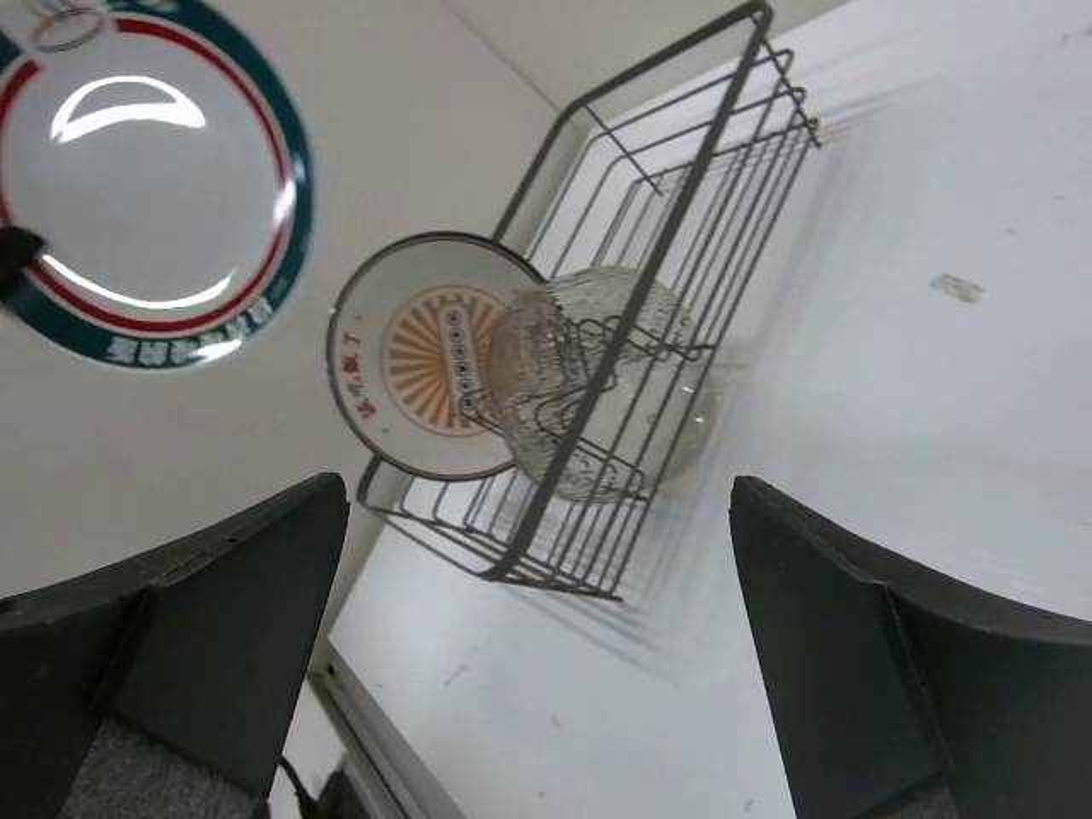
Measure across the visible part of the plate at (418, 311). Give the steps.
True size ≈ 18.8 cm
Edge pixels: (407, 470), (446, 233)
Size in the image = √((446 - 407)² + (470 - 233)²) = 240 px
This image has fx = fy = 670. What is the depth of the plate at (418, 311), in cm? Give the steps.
Distance = focal length × true size / size in the image = 670 × 18.8 / 240 = 52.5 cm
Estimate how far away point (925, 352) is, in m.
0.343
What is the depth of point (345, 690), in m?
0.628
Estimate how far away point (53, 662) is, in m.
0.065
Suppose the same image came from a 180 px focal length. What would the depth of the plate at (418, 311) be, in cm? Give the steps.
Distance = focal length × true size / size in the image = 180 × 18.8 / 240 = 14.1 cm
